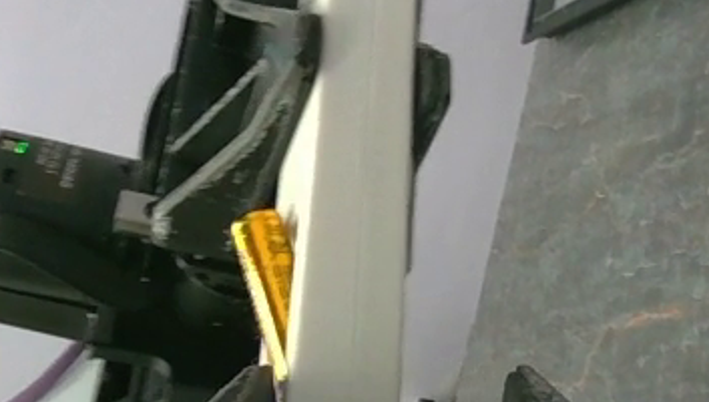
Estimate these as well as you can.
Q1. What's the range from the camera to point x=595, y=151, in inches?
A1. 23

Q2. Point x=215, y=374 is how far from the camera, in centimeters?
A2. 34

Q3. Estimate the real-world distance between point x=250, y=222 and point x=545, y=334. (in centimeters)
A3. 46

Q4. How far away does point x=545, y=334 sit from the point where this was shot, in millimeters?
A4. 587

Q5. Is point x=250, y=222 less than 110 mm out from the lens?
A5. no

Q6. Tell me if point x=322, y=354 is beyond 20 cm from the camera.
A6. no

